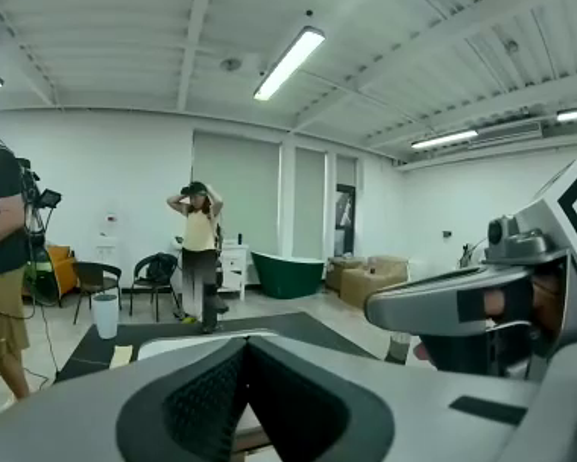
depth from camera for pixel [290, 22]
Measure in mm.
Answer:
1616 millimeters
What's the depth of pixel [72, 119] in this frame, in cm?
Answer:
209.9 centimeters
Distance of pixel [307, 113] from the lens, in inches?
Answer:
133.2 inches
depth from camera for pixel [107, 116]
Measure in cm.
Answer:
237.6 centimeters
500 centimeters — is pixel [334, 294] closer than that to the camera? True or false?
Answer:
true
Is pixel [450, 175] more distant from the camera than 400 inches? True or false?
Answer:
false
